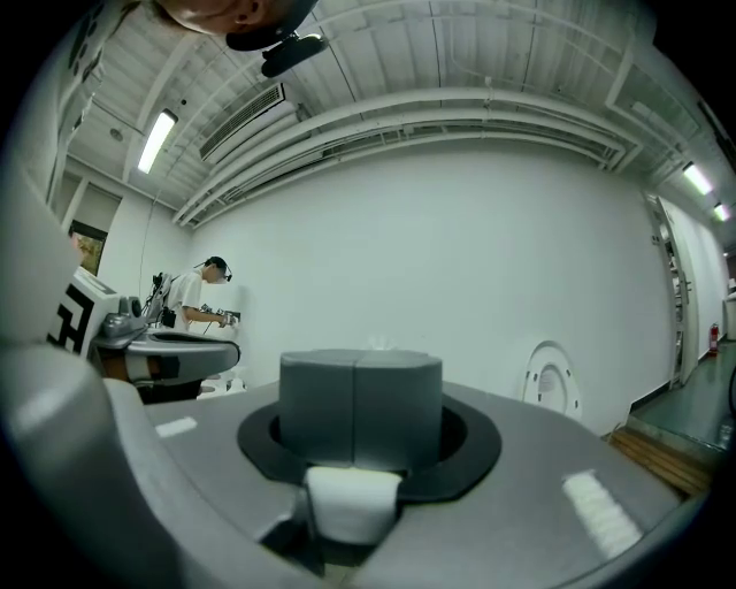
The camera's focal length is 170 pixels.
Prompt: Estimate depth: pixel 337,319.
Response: Approximately 115.8 cm

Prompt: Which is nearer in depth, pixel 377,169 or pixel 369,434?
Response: Pixel 369,434

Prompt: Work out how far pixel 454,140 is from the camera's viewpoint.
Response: Approximately 112.5 cm

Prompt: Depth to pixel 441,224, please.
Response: Approximately 105.5 cm

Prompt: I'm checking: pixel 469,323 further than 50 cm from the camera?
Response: Yes

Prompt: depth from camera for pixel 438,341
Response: Approximately 93.9 cm

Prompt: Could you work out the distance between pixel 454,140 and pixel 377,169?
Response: Approximately 72.8 cm

